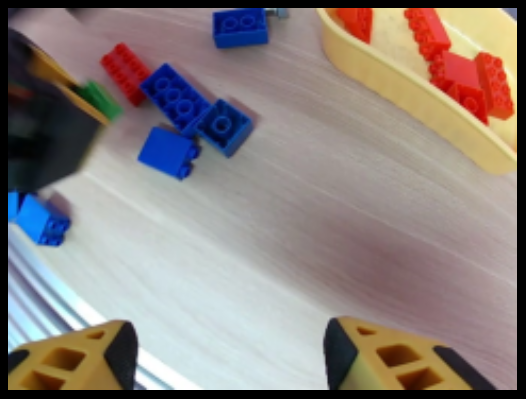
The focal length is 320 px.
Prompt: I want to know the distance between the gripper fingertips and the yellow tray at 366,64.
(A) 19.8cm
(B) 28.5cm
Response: A

